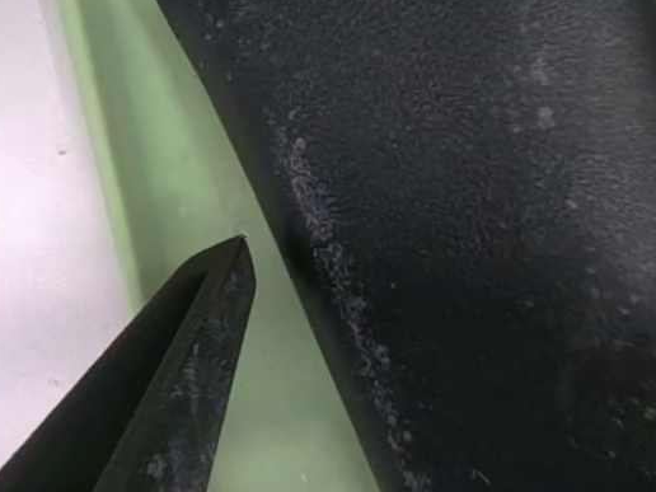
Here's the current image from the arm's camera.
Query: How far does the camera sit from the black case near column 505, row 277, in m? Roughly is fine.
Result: It's about 0.12 meters away.
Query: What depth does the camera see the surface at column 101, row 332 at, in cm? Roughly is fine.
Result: It's 17 centimeters away.
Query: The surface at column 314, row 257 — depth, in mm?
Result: I'd estimate 128 millimeters.
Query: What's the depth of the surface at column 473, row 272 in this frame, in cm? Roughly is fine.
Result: I'd estimate 12 centimeters.
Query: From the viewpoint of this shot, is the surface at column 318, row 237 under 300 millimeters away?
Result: yes
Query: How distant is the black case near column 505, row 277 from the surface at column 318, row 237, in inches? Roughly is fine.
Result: approx 1 inch
